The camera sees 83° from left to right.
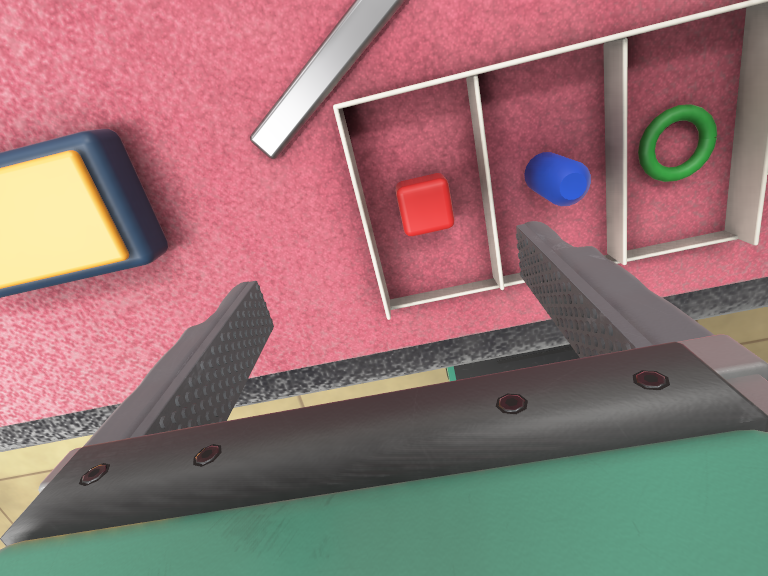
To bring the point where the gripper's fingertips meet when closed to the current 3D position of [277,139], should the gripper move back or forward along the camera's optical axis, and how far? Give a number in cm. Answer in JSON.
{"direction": "forward", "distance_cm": 9.9}

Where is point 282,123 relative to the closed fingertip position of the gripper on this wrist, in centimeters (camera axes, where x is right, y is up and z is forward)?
(-6.8, 10.3, 9.5)

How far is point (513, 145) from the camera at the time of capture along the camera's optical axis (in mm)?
294

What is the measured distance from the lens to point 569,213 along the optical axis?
0.314 meters

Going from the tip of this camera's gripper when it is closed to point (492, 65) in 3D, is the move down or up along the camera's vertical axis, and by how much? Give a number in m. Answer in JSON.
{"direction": "up", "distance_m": 0.125}

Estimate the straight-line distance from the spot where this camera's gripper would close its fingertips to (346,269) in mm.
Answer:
149

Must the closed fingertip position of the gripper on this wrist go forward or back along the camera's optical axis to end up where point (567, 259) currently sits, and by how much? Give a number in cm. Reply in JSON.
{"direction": "back", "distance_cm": 5.2}

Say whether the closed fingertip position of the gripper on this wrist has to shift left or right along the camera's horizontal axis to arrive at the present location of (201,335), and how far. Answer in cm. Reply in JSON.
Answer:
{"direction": "left", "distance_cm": 6.3}

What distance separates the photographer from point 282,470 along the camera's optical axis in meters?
0.065

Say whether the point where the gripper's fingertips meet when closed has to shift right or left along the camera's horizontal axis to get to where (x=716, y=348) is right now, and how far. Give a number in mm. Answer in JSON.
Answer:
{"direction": "right", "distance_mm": 61}

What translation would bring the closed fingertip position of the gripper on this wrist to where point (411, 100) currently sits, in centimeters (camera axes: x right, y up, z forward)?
(1.6, 11.9, 9.7)

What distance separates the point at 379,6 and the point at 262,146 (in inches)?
4.38

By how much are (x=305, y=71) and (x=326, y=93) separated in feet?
0.058

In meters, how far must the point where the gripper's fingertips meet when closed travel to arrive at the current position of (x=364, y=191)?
0.138

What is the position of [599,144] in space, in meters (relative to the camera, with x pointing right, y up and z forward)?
(0.147, 0.098, 0.294)

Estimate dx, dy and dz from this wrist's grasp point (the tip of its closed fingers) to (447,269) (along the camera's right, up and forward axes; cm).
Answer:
(4.7, 1.0, 14.6)

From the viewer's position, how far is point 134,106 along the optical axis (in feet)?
0.931

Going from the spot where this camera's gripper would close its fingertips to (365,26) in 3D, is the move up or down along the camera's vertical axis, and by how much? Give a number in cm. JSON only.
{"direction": "up", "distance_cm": 15.3}

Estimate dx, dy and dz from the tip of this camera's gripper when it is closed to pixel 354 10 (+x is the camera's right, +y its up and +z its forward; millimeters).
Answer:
(-19, 161, 70)

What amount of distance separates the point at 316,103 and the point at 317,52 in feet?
0.095
